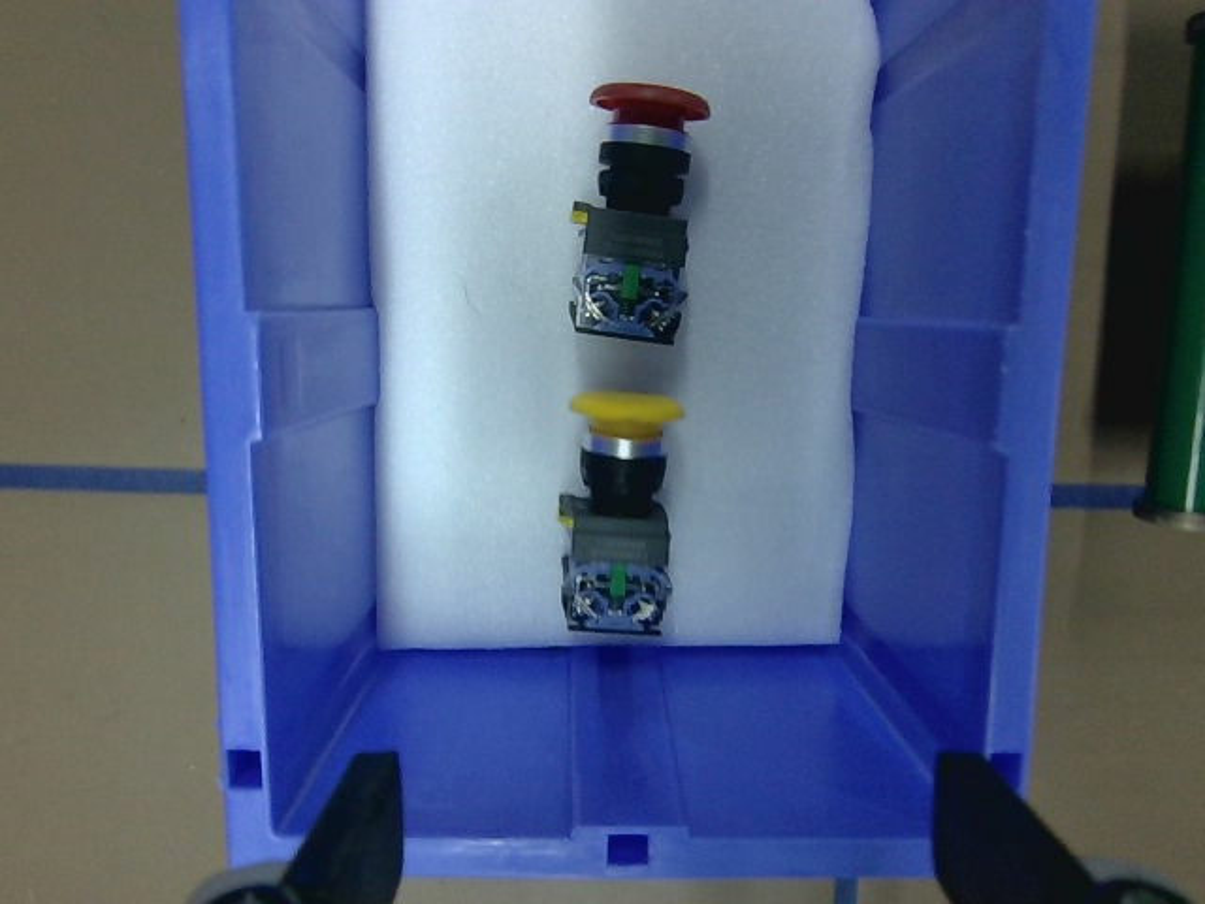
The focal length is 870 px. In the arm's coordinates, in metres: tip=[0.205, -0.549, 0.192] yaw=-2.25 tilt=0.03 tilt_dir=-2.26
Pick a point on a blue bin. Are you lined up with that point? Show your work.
Blue bin: pixel (304, 375)
Spot straight below the gripper: (635, 585)
Gap right in the image ~ -0.089 m
Gap up in the image ~ 0.072 m
Image right, in the arm's axes = (cos(yaw), sin(yaw)) = (cos(-2.25), sin(-2.25)) = (-0.628, -0.778)
Image up, in the arm's axes = (-sin(yaw), cos(yaw)) = (0.778, -0.628)
Move = gap right * image right + gap up * image up = -0.089 * (-0.628, -0.778) + 0.072 * (0.778, -0.628) = (0.112, 0.024) m
New position = tip + move = (0.205, -0.549) + (0.112, 0.024) = (0.317, -0.525) m
Distance to move = sqrt(0.112**2 + 0.024**2) = 0.115 m
Lined up (within 0.02 m)? 0.115 >= 0.02, so no
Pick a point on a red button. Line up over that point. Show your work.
Red button: pixel (639, 238)
Spot straight below the gripper: (635, 585)
Gap right in the image ~ 0.003 m
Gap up in the image ~ 0.112 m
Image right, in the arm's axes = (cos(yaw), sin(yaw)) = (cos(-2.25), sin(-2.25)) = (-0.628, -0.778)
Image up, in the arm's axes = (-sin(yaw), cos(yaw)) = (0.778, -0.628)
Move = gap right * image right + gap up * image up = 0.003 * (-0.628, -0.778) + 0.112 * (0.778, -0.628) = (0.085, -0.073) m
New position = tip + move = (0.205, -0.549) + (0.085, -0.073) = (0.290, -0.622) m
Distance to move = sqrt(0.085**2 + (-0.073)**2) = 0.112 m
Already lined up (within 0.02 m)? 0.112 >= 0.02, so no
